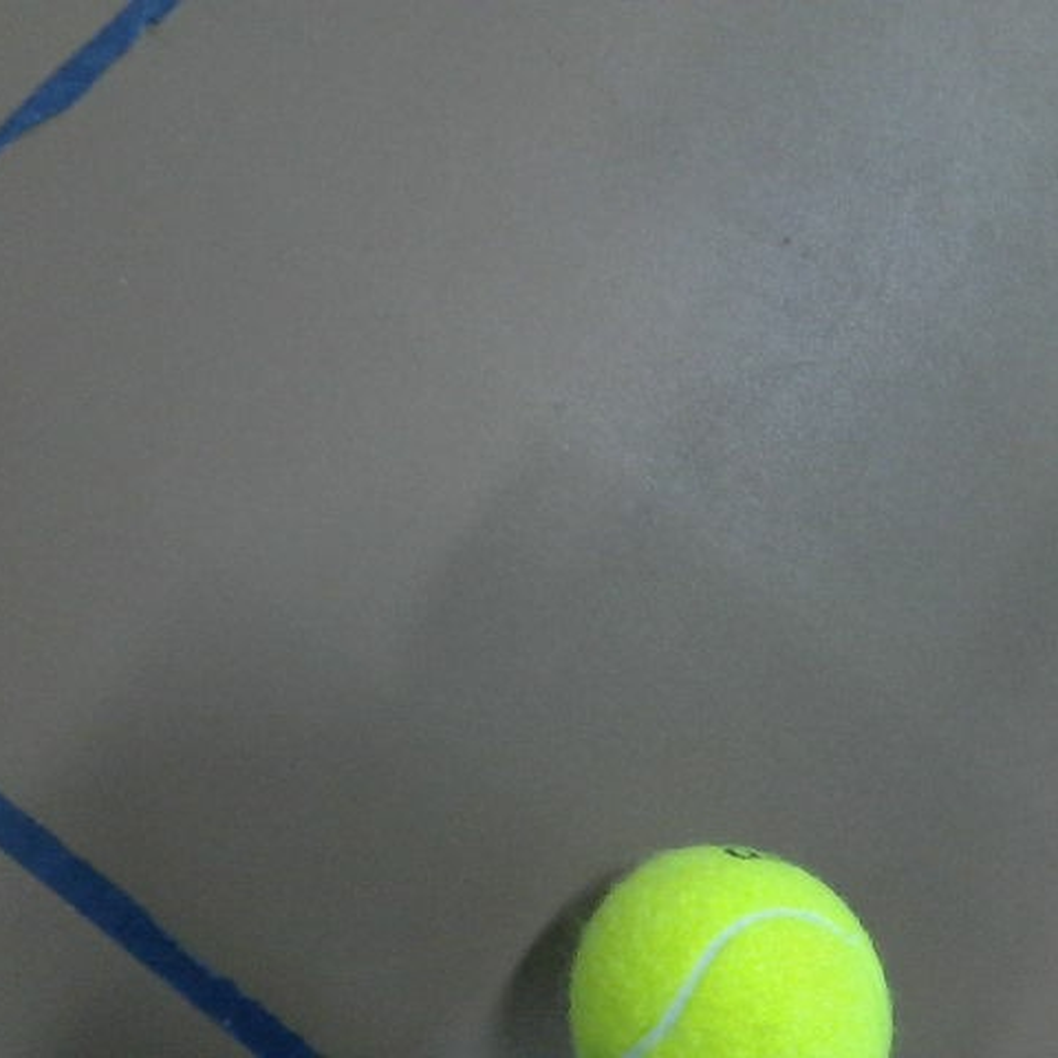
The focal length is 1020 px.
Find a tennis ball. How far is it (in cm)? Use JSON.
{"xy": [715, 953], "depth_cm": 20.3}
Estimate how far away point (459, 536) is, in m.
0.267
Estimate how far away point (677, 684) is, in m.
0.268
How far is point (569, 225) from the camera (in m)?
0.281
